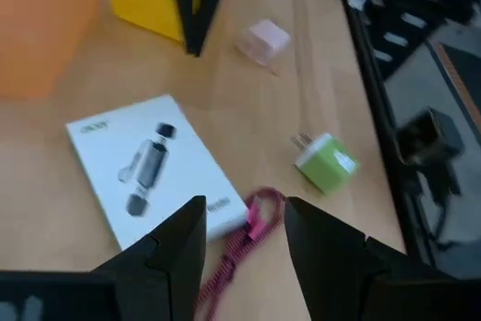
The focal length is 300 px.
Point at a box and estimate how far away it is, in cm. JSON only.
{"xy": [149, 165], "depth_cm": 20.3}
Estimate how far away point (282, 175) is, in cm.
26.3
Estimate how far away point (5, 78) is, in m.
0.24
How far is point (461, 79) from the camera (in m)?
2.50
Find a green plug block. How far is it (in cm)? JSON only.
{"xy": [325, 162], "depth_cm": 24.7}
